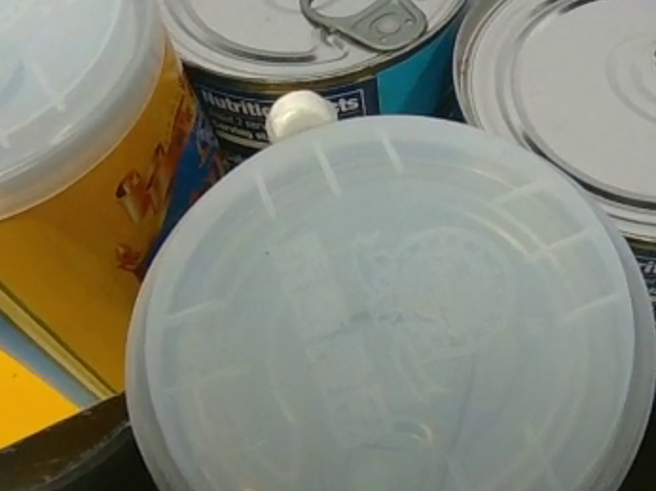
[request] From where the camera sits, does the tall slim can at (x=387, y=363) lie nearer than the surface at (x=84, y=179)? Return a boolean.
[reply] True
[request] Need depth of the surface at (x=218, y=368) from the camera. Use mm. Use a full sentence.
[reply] The surface at (x=218, y=368) lies at roughly 88 millimetres from the camera.
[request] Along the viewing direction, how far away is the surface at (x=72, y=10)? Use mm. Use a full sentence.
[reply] The estimated depth of the surface at (x=72, y=10) from the camera is 124 millimetres.
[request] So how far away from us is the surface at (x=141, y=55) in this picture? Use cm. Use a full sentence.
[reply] The depth of the surface at (x=141, y=55) is 12.4 centimetres.
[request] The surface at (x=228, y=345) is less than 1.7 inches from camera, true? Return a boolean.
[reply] False
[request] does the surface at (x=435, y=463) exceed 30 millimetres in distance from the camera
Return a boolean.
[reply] True
